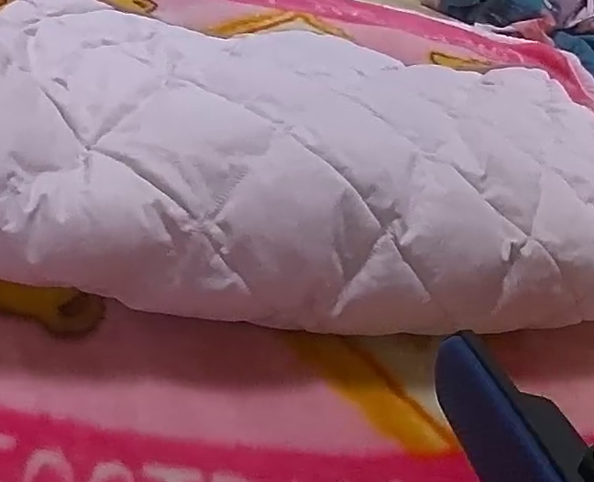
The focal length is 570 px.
In this image, point x=541, y=155 is behind point x=71, y=219 by roughly 5.5 inches.
The distance from the camera to point x=144, y=169 is 10.1 inches.
Taking point x=103, y=443 as the reference, point x=84, y=32 is farther away by 4.1 inches.
Point x=84, y=32 and point x=541, y=155 sit about 13.0 inches from each other.
From where the picture was taken, point x=9, y=428 is about 8.9 inches away.
In the real scene, point x=9, y=428 and point x=97, y=407 are separated by 1.8 inches, point to point.
